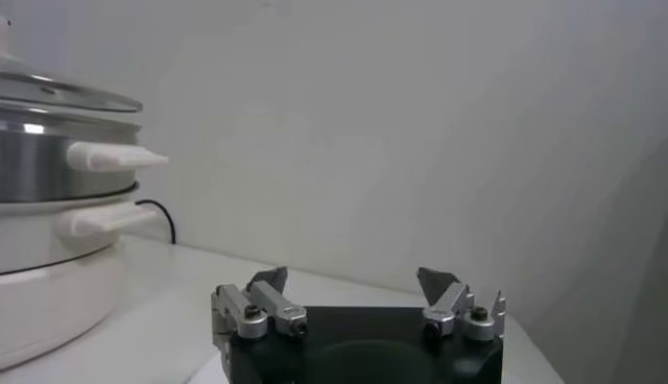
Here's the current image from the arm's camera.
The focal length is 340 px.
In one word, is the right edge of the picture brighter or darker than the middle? Darker
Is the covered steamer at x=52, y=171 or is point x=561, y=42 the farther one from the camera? point x=561, y=42
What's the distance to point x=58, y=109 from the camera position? 26.6 centimetres
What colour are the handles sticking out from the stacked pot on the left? White
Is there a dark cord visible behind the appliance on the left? Yes, a dark cord curves out from behind it.
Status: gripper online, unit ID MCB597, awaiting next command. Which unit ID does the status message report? MCB597
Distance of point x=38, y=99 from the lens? 25.7 centimetres
